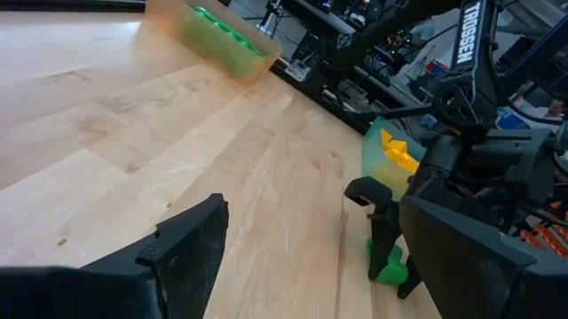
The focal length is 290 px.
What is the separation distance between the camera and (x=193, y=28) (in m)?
0.541

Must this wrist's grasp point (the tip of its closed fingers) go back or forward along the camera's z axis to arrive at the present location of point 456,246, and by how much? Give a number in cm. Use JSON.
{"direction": "back", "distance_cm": 3.5}

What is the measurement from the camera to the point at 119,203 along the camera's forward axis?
0.244 metres

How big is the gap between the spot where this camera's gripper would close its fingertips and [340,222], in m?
0.314

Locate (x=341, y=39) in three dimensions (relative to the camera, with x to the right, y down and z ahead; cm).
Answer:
(12.6, -28.4, 66.1)

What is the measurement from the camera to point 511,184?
290mm

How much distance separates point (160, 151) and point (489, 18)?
1.516ft

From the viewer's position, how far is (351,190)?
1.188ft

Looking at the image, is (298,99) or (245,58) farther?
(298,99)

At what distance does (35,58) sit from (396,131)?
703 mm

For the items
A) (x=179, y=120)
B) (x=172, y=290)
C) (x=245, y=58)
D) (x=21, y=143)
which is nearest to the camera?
(x=172, y=290)

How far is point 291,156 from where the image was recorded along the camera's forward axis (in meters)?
0.468

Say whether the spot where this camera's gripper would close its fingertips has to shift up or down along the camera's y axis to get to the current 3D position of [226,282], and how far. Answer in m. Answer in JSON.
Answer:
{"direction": "down", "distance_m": 0.084}

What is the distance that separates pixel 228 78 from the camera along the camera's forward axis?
0.556 metres

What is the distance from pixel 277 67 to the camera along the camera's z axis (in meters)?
0.740

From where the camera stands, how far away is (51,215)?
20.8 centimetres

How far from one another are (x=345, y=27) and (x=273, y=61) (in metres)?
0.645

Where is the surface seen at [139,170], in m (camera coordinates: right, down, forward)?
(-0.144, 0.008, 0.281)

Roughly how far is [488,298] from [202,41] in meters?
0.587

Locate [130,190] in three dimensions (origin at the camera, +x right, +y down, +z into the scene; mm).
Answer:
(-141, 26, 259)

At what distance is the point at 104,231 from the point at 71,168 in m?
0.068

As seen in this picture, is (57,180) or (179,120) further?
(179,120)

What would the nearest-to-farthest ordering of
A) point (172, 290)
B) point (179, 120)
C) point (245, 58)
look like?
point (172, 290), point (179, 120), point (245, 58)

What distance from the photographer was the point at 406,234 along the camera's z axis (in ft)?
0.329

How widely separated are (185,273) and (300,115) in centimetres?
56.9

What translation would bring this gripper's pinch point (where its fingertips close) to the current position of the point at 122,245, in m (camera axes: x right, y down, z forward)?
(-0.137, 0.045, 0.110)

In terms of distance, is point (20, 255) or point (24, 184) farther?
point (24, 184)
